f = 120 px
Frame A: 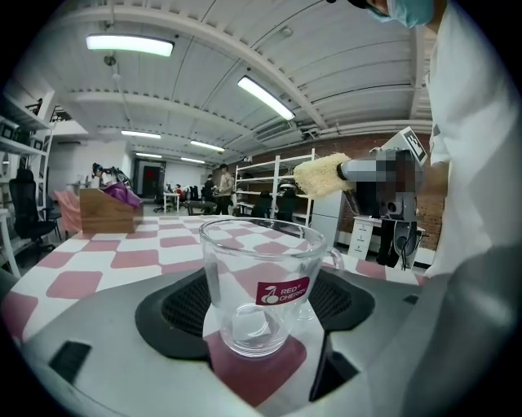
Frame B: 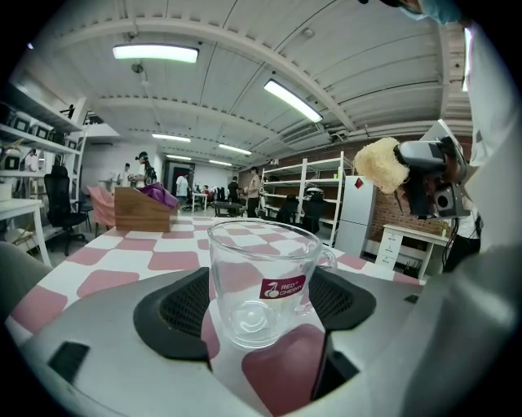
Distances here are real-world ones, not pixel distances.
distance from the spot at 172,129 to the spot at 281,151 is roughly 4.15 m
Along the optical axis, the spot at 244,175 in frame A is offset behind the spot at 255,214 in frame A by 1.38 m.
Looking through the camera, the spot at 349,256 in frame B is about 0.28 m away.
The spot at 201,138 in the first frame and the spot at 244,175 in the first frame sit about 2.17 m from each other.
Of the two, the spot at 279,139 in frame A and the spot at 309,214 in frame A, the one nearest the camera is the spot at 309,214 in frame A.
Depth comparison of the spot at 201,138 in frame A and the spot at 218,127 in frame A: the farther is the spot at 201,138 in frame A.
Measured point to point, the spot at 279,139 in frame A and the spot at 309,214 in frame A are 2.37 m apart.
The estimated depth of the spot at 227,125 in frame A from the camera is 2.97 m.
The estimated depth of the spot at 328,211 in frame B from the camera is 2.77 m.
